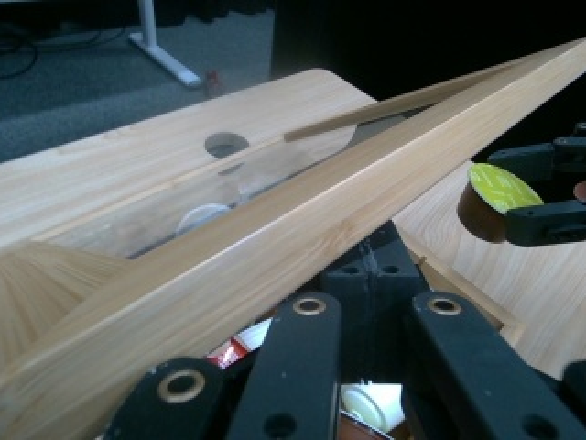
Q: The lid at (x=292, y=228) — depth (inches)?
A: approximately 3 in
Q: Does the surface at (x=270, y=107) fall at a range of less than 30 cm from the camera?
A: no
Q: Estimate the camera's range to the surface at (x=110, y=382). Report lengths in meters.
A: approximately 0.06 m
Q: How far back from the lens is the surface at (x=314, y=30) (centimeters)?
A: approximately 126 cm
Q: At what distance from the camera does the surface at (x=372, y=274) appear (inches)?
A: approximately 3 in
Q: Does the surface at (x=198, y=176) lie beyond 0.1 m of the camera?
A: yes
